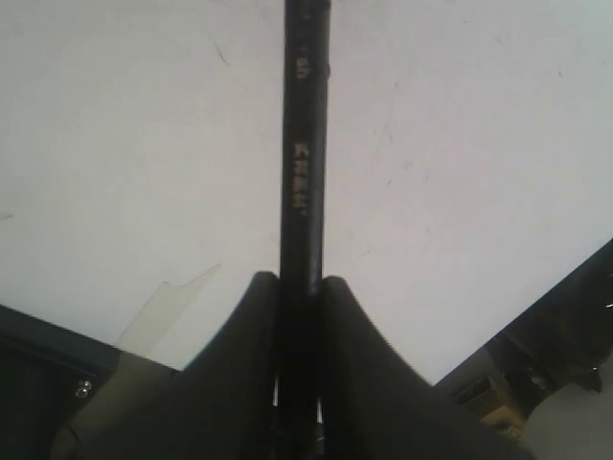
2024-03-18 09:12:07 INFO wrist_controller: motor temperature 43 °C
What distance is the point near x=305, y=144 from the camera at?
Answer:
100 millimetres
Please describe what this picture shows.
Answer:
A dark, slender stick-like object is held upright between two dark gripper fingers above a pale, scuffed surface with dark areas at its lower edges.
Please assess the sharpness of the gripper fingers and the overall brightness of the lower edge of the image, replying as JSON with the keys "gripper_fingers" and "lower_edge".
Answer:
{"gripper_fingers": "blurry", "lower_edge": "dark"}
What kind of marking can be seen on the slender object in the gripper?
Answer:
It bears small, light brownish or gold-toned characters running along its length.
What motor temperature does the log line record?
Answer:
The log line records a motor temperature of 43 °C.
